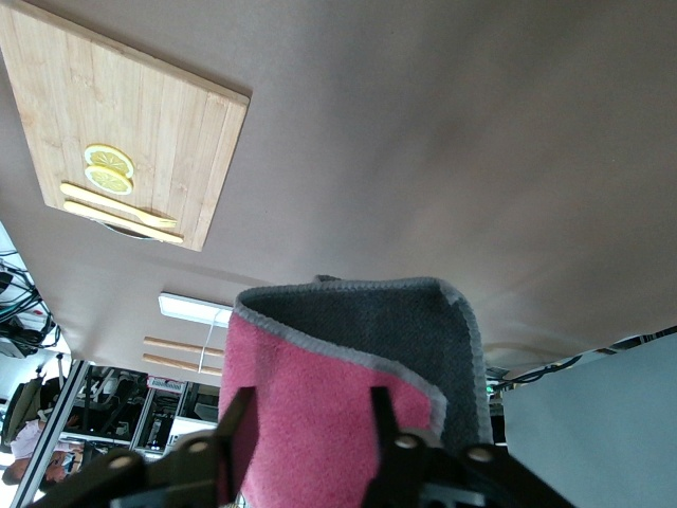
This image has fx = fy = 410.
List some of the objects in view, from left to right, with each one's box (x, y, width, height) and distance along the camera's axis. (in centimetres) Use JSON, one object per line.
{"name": "wooden cutting board", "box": [0, 0, 249, 251], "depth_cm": 43.0}
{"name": "wooden fork", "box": [60, 182, 117, 47], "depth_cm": 57.1}
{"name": "wooden knife", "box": [63, 200, 120, 43], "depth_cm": 60.9}
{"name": "lemon slice", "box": [84, 144, 50, 34], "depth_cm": 50.8}
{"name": "lemon slice", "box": [85, 165, 48, 30], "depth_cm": 54.3}
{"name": "wooden stick", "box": [143, 353, 79, 23], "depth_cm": 122.9}
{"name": "wooden stick", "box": [144, 337, 79, 20], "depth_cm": 112.6}

